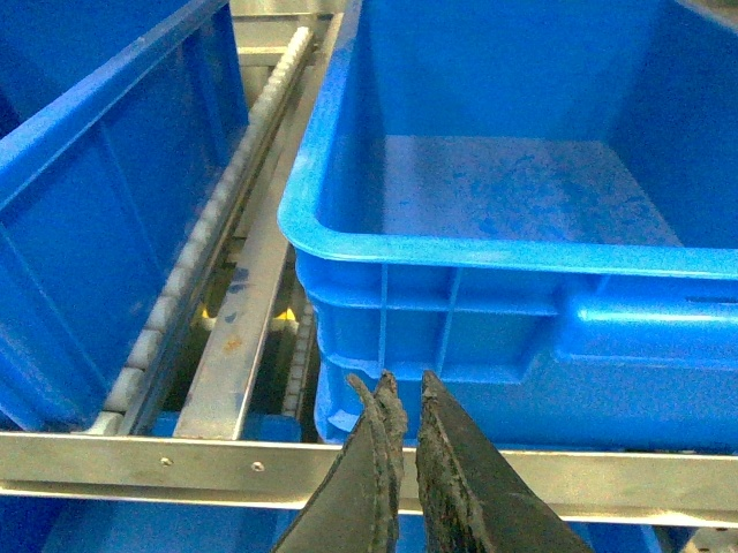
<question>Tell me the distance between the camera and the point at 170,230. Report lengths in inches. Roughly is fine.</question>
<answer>16 inches</answer>
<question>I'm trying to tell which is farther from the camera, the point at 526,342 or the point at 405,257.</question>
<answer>The point at 526,342</answer>
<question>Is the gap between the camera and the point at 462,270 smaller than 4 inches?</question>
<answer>No</answer>
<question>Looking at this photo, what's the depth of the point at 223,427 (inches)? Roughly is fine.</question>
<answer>11 inches</answer>
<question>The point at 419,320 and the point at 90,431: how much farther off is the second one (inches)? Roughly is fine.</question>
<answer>4 inches</answer>
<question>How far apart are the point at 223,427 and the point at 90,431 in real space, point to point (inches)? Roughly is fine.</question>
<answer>4 inches</answer>
